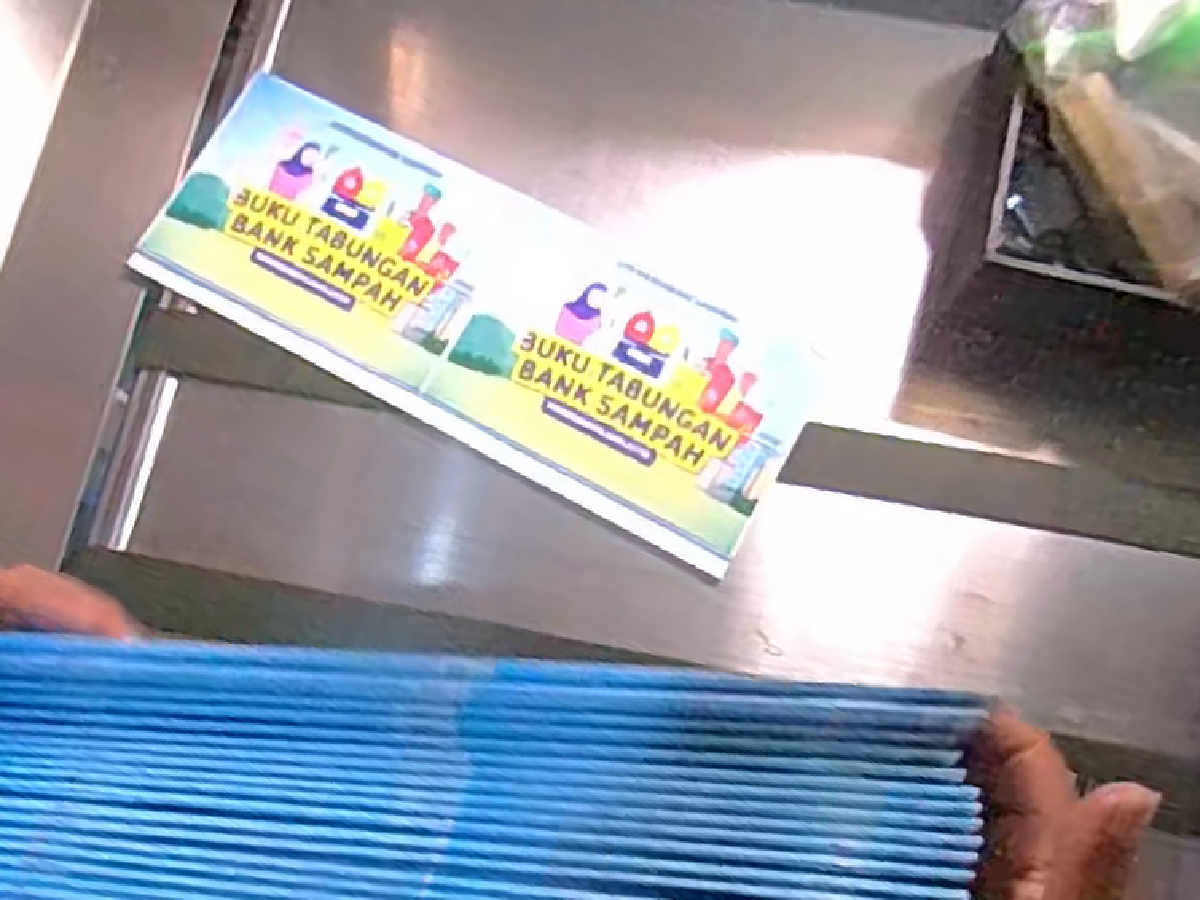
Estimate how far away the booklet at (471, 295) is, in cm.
48.3
